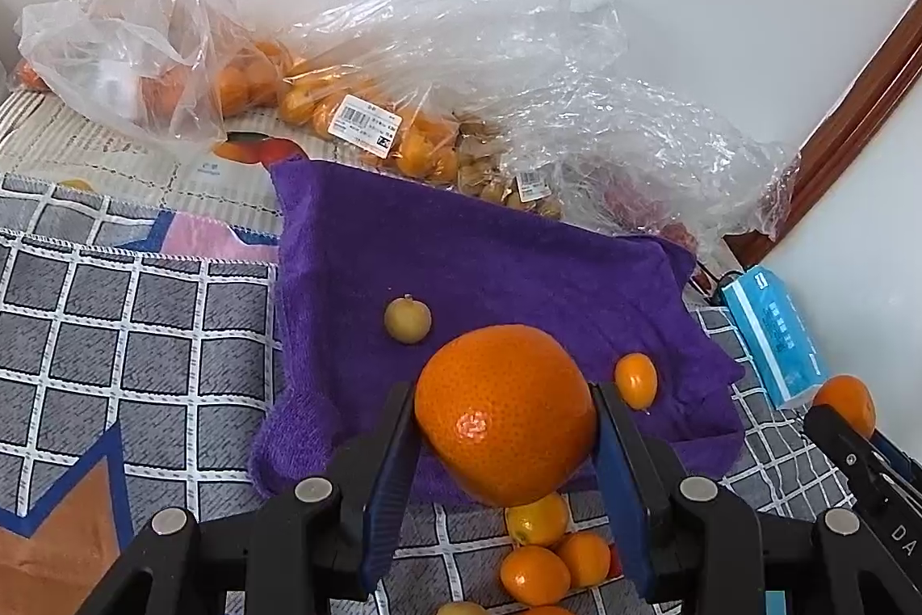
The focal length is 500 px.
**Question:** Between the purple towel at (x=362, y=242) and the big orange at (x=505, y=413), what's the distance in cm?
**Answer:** 24.7cm

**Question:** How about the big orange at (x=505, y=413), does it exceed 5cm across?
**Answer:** no

